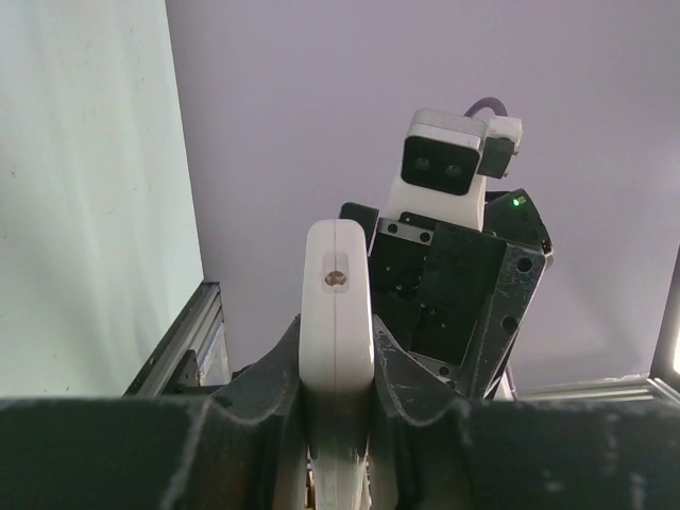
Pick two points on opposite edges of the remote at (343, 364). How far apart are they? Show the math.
Actual size ≈ 1.7 cm
Edge pixels: (298, 364), (373, 364)
Apparent size = 373 - 298 = 75 px
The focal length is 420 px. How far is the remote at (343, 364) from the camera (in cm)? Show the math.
Depth = focal length × actual size / apparent size = 420 × 1.7 / 75 = 9.5 cm
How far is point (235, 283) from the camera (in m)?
0.763
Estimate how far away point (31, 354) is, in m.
0.262
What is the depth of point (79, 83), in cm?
33.2
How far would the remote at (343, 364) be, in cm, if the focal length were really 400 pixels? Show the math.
Depth = focal length × actual size / apparent size = 400 × 1.7 / 75 = 9.1 cm
